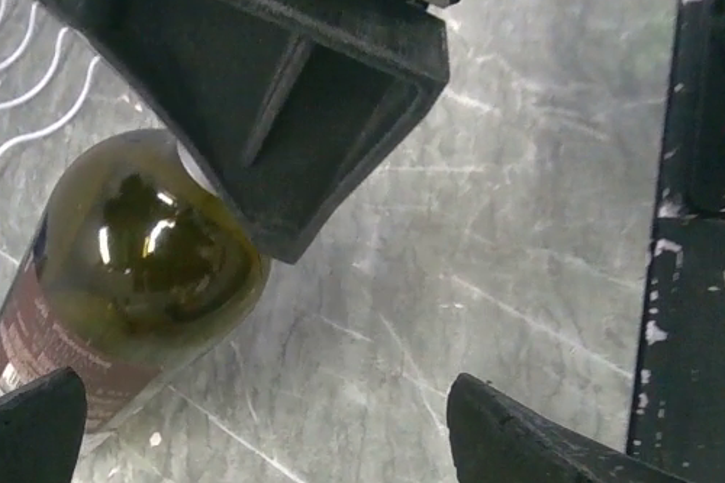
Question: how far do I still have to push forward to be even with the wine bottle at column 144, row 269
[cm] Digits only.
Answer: 3.9

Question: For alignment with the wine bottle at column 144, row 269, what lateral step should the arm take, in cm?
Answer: 3.5 to the left

